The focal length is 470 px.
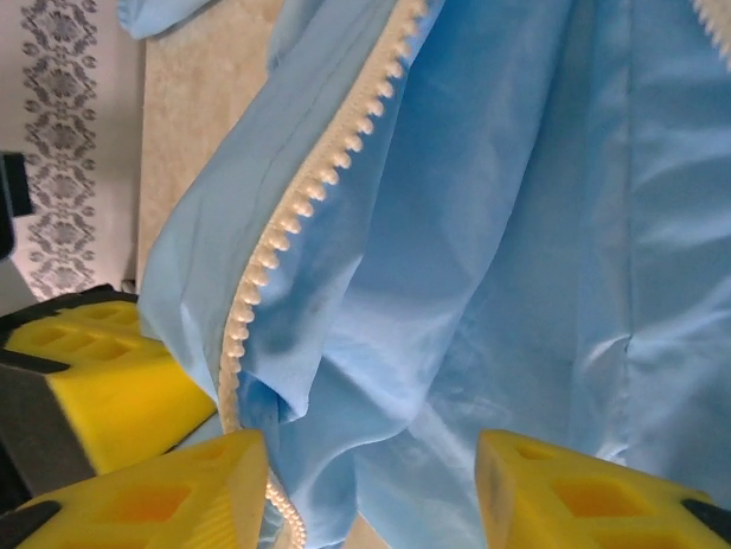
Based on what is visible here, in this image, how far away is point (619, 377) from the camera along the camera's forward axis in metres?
0.12

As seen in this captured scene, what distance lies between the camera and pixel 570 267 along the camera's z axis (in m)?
0.15

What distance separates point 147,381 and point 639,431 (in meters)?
0.13

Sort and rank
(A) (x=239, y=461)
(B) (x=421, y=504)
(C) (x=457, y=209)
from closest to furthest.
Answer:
(A) (x=239, y=461), (C) (x=457, y=209), (B) (x=421, y=504)

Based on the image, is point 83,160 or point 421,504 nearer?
point 421,504

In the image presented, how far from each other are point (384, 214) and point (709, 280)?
0.283 feet

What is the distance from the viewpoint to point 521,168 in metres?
0.15

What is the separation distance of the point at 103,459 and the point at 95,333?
37 mm

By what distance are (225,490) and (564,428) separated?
123 millimetres

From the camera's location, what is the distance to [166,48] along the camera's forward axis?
45.5 cm

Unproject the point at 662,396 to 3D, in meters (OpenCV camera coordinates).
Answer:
(0.076, 0.031, 0.117)

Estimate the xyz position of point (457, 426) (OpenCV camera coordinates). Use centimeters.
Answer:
(3.8, 6.3, 19.2)

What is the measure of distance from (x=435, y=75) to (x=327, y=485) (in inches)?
5.17

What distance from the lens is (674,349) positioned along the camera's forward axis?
0.377 ft

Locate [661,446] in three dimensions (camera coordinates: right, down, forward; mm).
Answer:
(77, 44, 118)

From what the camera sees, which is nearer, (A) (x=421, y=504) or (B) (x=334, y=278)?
(B) (x=334, y=278)

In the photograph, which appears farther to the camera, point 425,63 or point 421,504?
point 421,504

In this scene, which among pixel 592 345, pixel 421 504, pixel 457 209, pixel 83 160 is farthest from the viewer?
pixel 83 160

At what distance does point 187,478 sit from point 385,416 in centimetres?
8.8

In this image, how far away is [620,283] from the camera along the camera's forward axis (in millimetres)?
123

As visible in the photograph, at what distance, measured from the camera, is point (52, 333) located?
137 millimetres

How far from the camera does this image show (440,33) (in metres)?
0.14

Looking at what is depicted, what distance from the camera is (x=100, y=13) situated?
536mm
